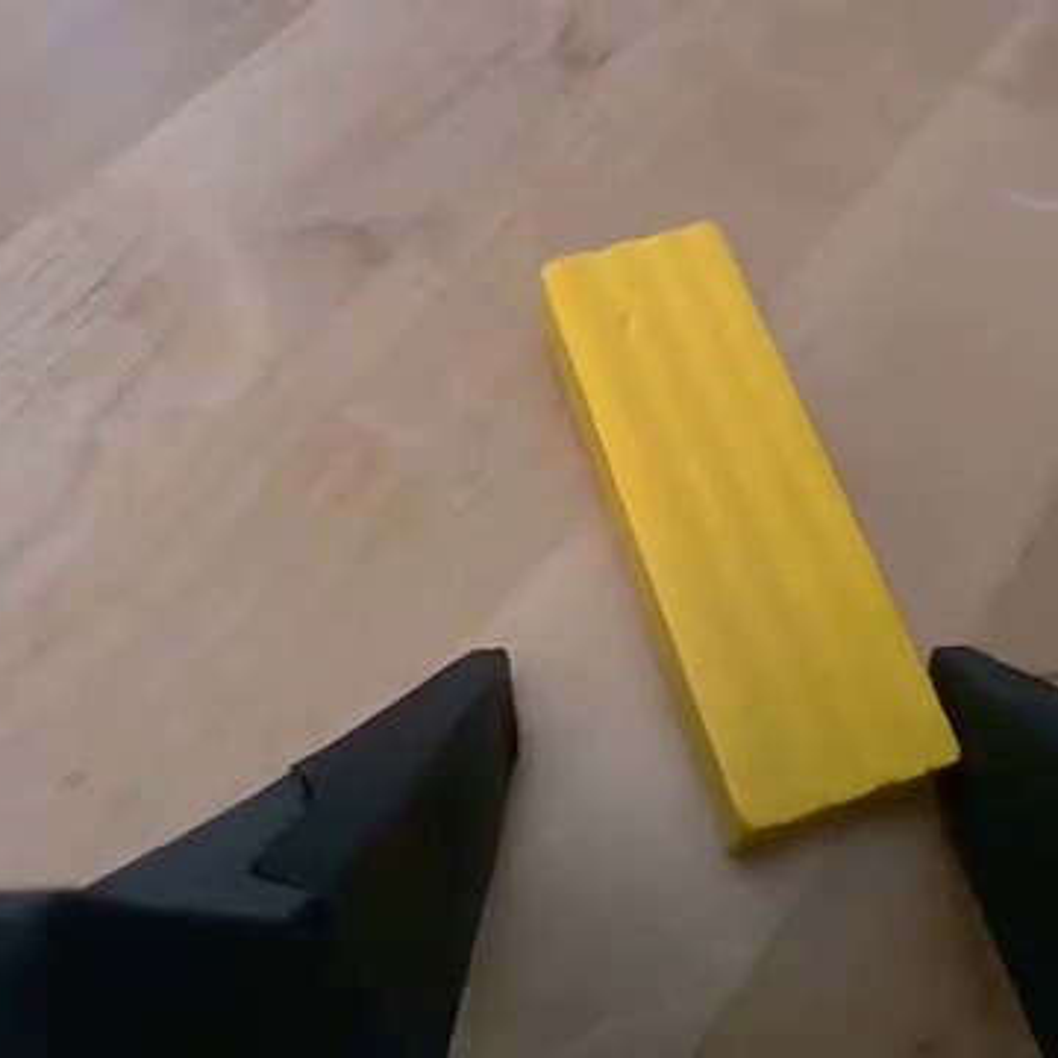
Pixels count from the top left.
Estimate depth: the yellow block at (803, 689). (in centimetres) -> The yellow block at (803, 689) sits about 9.8 centimetres away.
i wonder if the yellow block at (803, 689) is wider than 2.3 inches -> No
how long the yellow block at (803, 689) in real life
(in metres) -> Looks like 0.070 metres.
